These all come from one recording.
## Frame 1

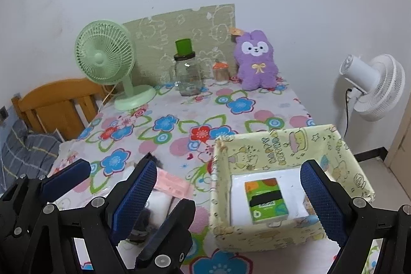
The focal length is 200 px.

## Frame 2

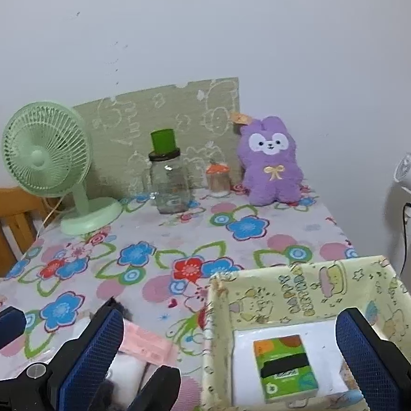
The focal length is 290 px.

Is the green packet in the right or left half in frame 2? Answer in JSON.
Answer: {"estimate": "right"}
